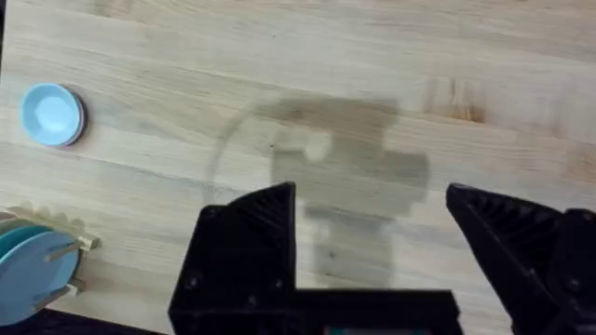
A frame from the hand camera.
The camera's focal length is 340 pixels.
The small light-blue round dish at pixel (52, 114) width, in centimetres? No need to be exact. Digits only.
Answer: 9
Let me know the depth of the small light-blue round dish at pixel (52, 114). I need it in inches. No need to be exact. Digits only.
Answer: 18
